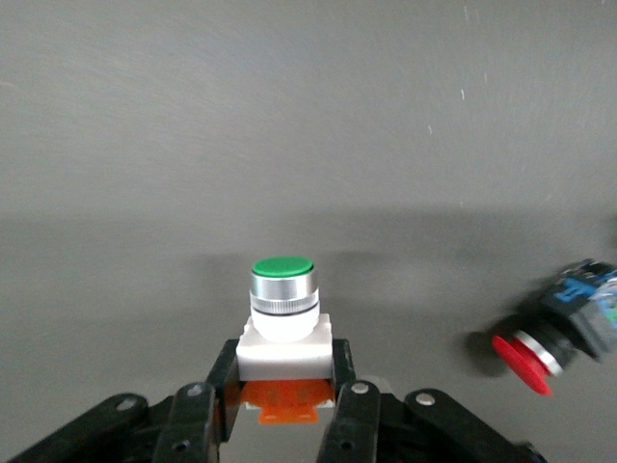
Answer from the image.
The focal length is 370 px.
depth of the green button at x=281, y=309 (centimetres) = 14.2
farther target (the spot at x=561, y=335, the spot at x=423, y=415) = spot at x=561, y=335
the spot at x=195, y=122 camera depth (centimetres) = 20.2
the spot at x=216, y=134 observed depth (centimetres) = 20.3
